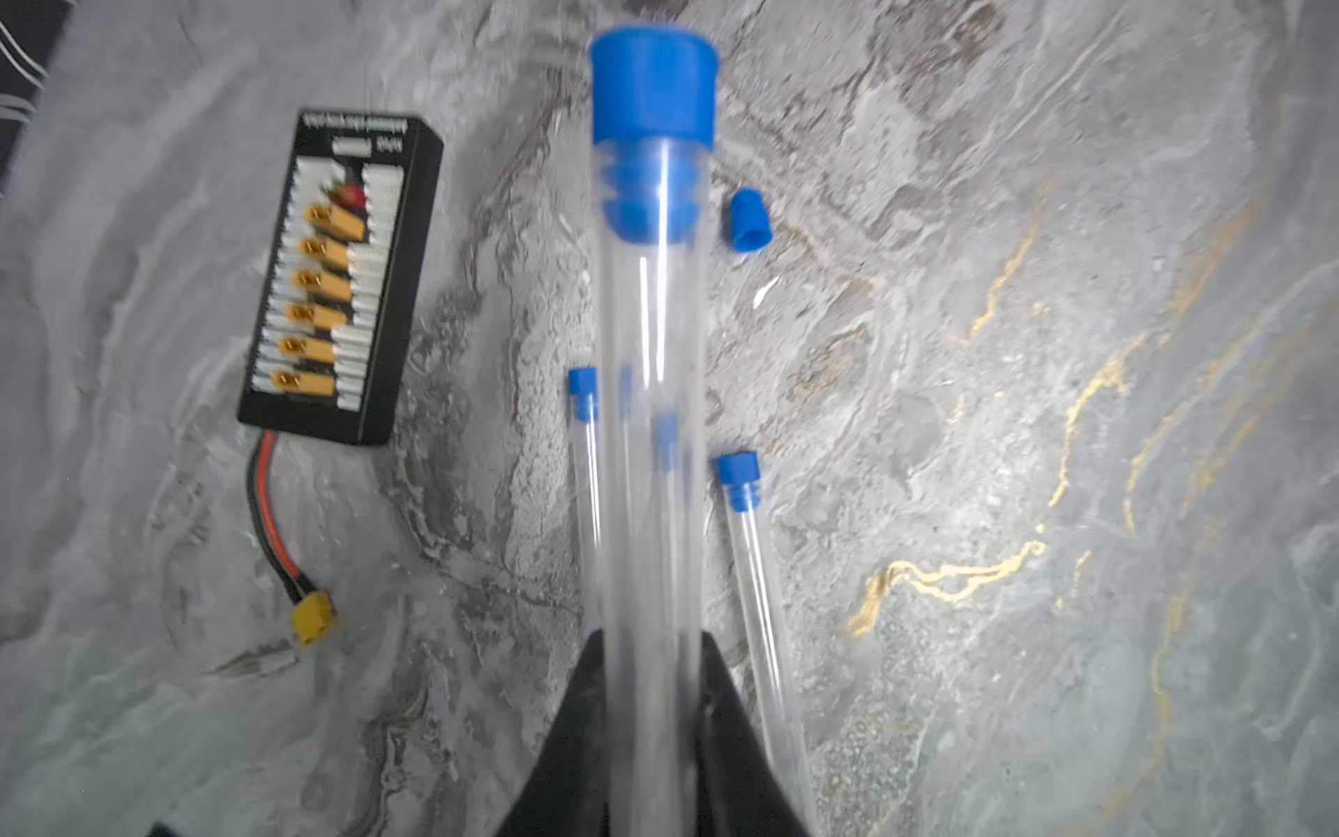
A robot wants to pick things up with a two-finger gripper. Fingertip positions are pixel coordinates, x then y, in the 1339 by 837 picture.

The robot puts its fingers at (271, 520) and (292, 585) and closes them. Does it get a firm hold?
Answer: No

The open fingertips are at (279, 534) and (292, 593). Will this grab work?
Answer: No

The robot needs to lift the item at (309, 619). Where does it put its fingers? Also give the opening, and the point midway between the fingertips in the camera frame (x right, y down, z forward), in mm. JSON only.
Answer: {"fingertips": [[266, 581], [305, 545]], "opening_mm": 26, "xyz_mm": [-177, 74, 220]}

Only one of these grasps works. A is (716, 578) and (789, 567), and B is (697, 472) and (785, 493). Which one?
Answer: B

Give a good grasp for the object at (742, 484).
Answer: [[695, 483], [789, 477]]

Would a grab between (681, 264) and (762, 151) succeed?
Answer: No

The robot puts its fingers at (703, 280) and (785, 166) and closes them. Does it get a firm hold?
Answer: Yes

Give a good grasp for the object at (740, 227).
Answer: [[705, 231], [796, 216]]

